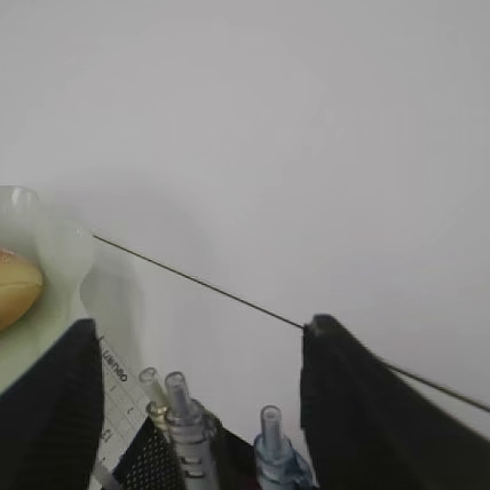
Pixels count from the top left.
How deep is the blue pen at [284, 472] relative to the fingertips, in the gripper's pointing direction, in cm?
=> 1.3 cm
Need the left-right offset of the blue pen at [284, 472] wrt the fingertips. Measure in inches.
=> 0.9 in to the right
